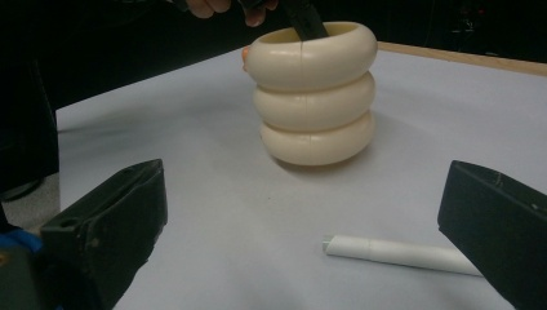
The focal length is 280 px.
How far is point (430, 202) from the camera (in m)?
0.201
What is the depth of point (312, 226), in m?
0.200
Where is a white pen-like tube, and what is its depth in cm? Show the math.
Pixel: (414, 255)
Opposite edges: (401, 263), (404, 243)
Size in pixels = √((404 − 401)² + (263 − 243)²) = 20 px
Actual size ≈ 1.2 cm
Depth = focal length × actual size ÷ size in pixels = 280 × 1.2 ÷ 20 = 16.8 cm
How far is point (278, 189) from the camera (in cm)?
23.7
